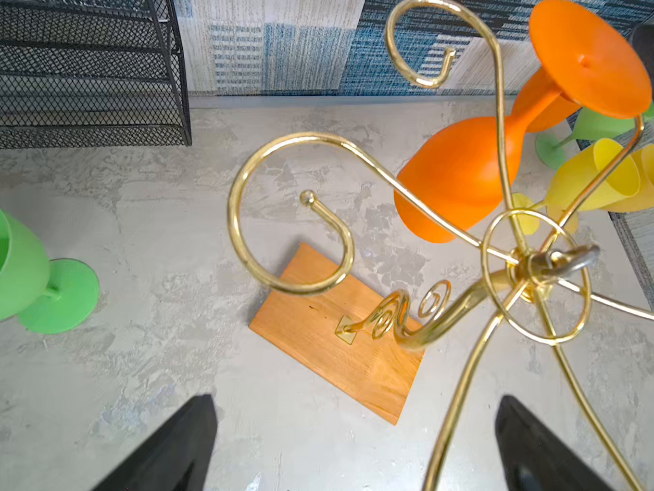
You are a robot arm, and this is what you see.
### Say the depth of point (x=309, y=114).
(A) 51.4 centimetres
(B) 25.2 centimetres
(A) 51.4 centimetres

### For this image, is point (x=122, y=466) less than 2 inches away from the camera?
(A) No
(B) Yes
(A) No

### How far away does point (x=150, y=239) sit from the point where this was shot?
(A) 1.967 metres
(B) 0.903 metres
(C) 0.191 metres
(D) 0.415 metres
(D) 0.415 metres

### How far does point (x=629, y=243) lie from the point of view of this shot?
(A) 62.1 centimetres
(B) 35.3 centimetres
(A) 62.1 centimetres

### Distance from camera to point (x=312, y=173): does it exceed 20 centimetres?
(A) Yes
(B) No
(A) Yes

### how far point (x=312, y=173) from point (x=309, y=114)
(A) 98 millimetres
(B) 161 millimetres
(A) 98 millimetres

